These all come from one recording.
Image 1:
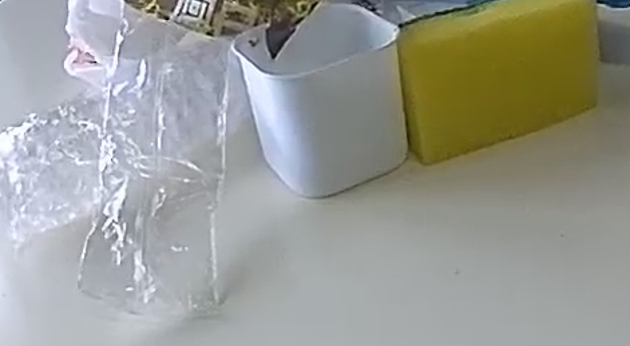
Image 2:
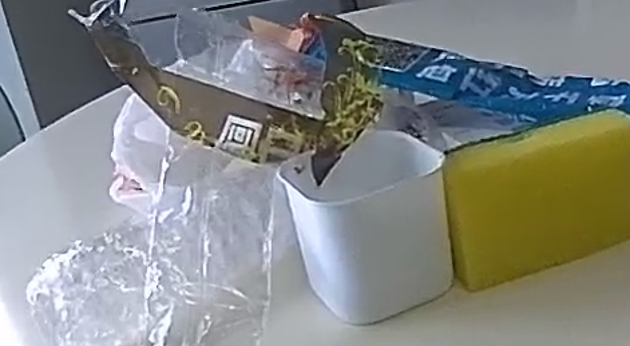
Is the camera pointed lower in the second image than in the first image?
no
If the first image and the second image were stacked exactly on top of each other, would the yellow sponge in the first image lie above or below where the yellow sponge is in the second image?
above
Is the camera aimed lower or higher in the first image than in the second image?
lower
